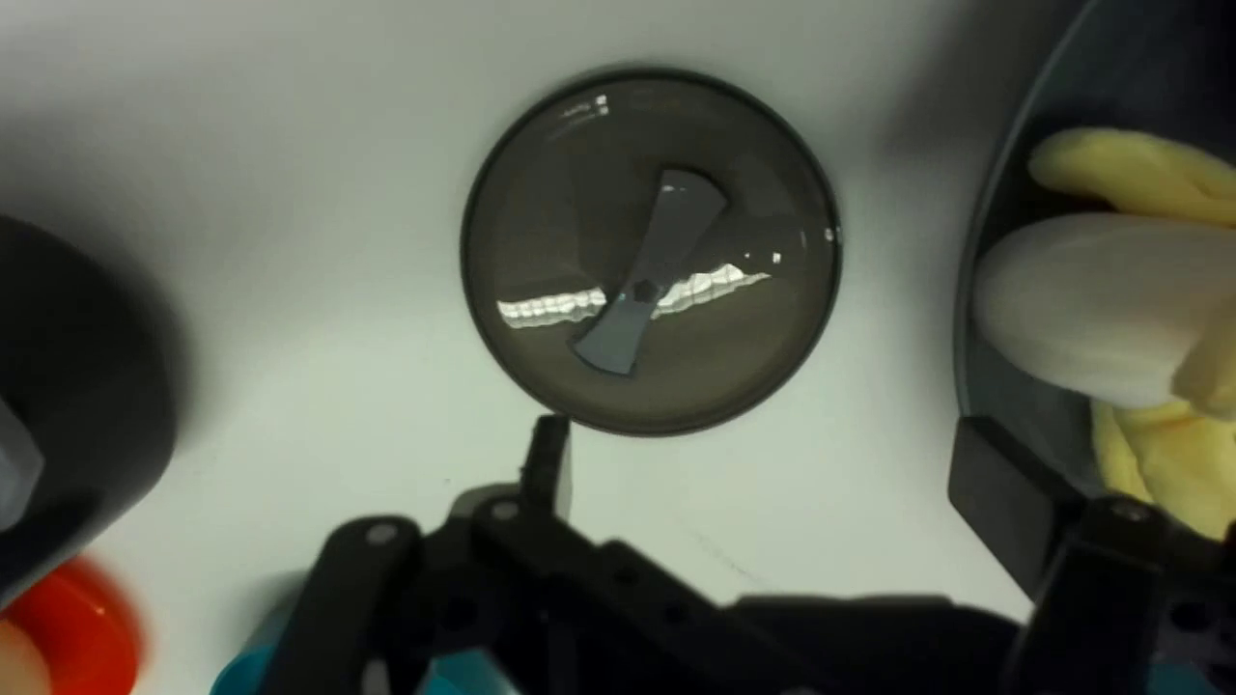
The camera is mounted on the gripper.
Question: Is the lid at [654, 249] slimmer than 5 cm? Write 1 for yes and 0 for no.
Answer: 0

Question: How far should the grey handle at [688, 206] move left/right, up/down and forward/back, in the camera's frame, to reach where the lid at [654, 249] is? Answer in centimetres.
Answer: left: 0.9 cm, down: 1.2 cm, forward: 0.3 cm

